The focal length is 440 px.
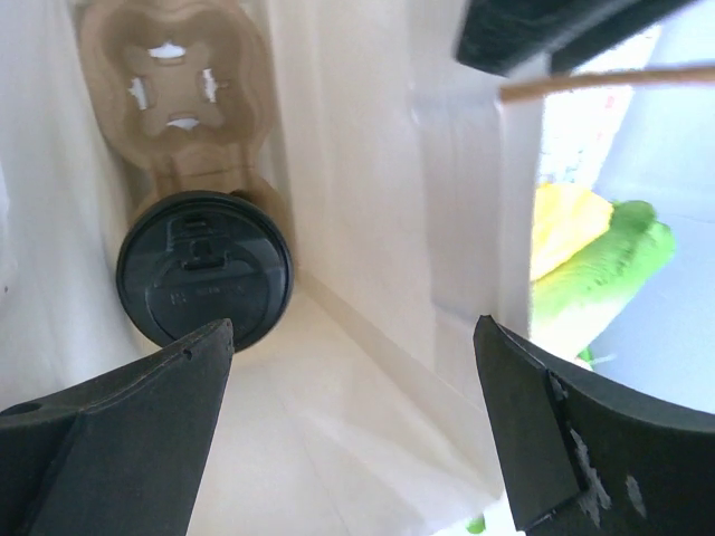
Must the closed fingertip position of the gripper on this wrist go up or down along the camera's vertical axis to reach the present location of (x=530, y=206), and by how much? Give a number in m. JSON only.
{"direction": "up", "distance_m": 0.039}

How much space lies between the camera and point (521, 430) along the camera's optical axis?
108 millimetres

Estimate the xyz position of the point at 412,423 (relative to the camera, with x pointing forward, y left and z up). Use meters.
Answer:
(0.194, -0.024, -0.067)

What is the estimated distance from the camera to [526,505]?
10.5 centimetres

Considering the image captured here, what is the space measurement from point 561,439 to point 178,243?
187 millimetres

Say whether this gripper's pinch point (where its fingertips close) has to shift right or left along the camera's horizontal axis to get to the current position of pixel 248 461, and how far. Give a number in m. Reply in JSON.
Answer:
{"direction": "left", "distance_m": 0.044}

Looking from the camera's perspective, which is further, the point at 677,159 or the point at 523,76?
the point at 677,159

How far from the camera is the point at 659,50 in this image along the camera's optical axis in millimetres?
605

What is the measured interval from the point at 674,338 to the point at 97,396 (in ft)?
2.053

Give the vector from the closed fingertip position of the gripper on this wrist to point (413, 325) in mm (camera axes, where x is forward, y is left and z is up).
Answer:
(44, -26, -4)

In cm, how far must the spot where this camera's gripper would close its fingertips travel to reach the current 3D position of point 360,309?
8.2

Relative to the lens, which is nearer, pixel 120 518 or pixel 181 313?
pixel 120 518

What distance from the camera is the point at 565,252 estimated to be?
42.5 centimetres

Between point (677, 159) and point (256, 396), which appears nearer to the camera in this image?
point (256, 396)

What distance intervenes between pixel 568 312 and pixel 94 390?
0.414 meters

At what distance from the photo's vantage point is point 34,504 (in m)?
0.062

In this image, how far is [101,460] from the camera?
0.073 m

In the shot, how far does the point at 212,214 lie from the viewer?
0.710 feet

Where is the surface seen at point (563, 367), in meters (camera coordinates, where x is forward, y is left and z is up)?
(0.099, -0.047, -0.022)

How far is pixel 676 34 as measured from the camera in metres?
0.594

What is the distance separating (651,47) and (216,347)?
2.418 feet

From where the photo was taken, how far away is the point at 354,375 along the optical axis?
224 millimetres

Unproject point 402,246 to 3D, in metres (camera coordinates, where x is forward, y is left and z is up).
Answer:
(0.185, -0.019, 0.011)

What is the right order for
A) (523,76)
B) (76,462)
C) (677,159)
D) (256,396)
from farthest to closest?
(677,159)
(256,396)
(523,76)
(76,462)

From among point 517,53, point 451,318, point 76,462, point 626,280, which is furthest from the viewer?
point 626,280

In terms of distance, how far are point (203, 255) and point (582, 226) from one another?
34.3 cm

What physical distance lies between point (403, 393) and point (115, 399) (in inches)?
5.88
